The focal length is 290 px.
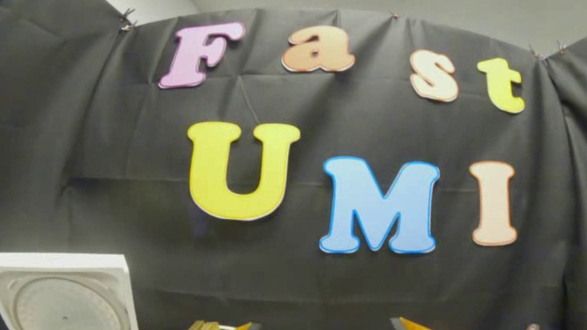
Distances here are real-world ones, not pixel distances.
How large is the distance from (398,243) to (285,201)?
0.369 meters

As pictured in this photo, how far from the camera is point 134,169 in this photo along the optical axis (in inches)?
33.70

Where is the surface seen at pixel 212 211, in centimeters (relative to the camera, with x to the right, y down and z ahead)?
(-24.7, 15.4, 81.7)

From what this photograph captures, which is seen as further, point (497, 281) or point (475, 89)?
point (475, 89)

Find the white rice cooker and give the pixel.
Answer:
(61,319)

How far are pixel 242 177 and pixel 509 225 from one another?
2.874 ft

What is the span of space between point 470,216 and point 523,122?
45.7 cm

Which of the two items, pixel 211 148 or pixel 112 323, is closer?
pixel 112 323

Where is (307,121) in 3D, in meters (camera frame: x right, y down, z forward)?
(0.040, -0.153, 0.862)

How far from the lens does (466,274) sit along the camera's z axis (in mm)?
677

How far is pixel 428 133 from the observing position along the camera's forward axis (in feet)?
2.659

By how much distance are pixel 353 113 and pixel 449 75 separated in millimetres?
406

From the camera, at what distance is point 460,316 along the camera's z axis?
646mm

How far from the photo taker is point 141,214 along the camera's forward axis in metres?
0.817

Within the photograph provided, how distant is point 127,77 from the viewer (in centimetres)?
96.4

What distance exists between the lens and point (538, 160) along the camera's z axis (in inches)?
26.78

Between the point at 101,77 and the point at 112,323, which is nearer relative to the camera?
the point at 112,323

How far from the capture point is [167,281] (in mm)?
772
